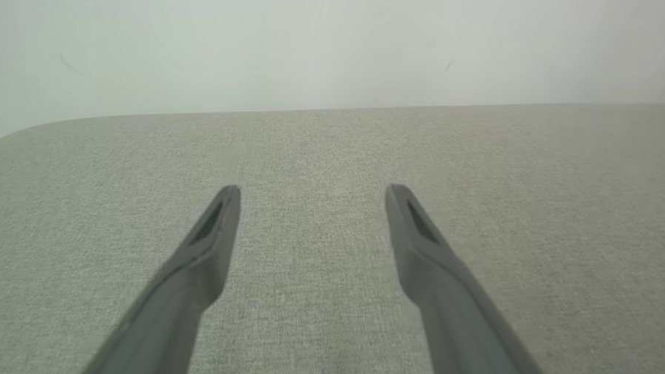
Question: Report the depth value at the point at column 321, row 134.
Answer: The camera is 35.0 centimeters from the point at column 321, row 134.

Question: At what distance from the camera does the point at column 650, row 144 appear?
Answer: Approximately 34.9 centimeters.

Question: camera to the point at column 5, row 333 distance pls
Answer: The point at column 5, row 333 sits about 17.0 centimeters away.

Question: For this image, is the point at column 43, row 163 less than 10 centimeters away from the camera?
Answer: no

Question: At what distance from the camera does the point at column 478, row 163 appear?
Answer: Maybe 30.7 centimeters.

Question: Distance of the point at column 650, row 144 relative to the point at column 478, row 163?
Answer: I'd say 18.8 centimeters.

